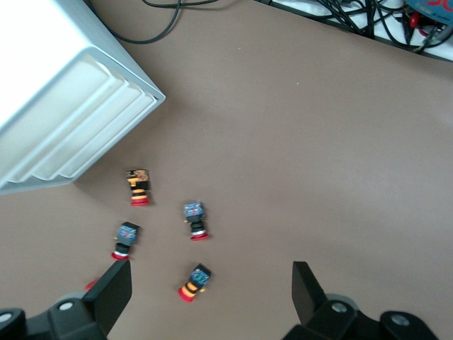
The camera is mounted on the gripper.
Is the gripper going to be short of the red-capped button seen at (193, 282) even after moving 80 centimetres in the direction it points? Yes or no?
No
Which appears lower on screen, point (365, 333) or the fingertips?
Point (365, 333)
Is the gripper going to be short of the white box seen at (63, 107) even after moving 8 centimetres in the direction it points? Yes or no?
Yes
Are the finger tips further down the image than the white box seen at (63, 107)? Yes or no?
Yes
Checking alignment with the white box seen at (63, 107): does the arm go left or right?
Left
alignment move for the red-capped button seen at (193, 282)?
Left by 6.4 centimetres and down by 20.3 centimetres
